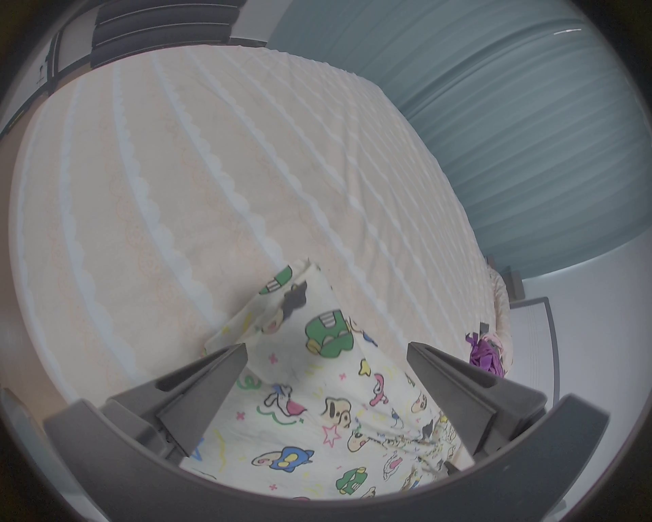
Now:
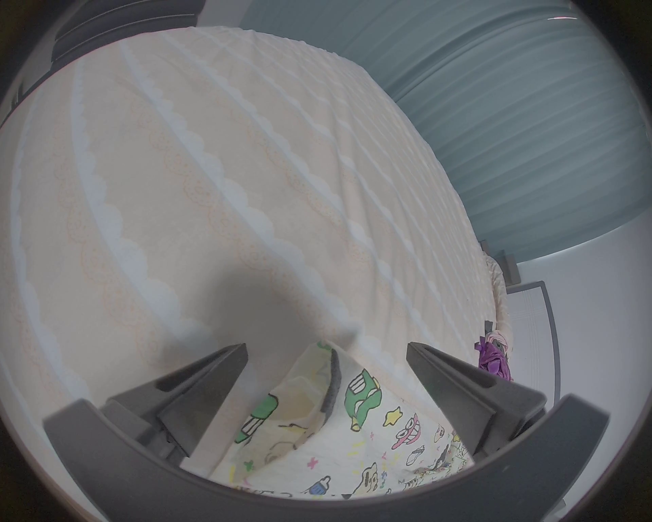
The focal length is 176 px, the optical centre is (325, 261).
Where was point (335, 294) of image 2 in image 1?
[334, 231]
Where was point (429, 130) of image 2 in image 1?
[438, 146]
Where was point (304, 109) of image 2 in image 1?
[324, 123]
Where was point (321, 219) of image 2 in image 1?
[330, 189]
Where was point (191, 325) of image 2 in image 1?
[252, 219]
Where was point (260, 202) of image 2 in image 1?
[295, 172]
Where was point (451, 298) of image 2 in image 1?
[438, 280]
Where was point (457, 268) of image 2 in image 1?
[448, 261]
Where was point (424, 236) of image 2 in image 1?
[413, 223]
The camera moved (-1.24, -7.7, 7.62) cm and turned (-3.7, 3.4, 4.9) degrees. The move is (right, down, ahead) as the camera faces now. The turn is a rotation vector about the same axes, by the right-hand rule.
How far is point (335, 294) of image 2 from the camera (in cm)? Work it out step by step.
Same point in image 1: (334, 231)
Lens distortion: small
Without the rotation = (334, 231) rotated by (3.7, -3.4, -4.9) degrees = (320, 219)
Shift in y = 219 − 294 = -75 px
Pixels from centre = 219 − 261 = -42 px
Depth = (focal length × move down − pixels from centre × move ahead) ÷ shift = (176 × (-7.7) − (-42) × 7.62) ÷ (-75) = (-1355.2 − (-320.04)) ÷ (-75) = -1035.16 ÷ (-75) = 13.8 cm
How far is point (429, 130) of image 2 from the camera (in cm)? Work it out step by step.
Same point in image 1: (438, 146)
Lens distortion: too large to triangulate
Depth ≈ 89.9 cm
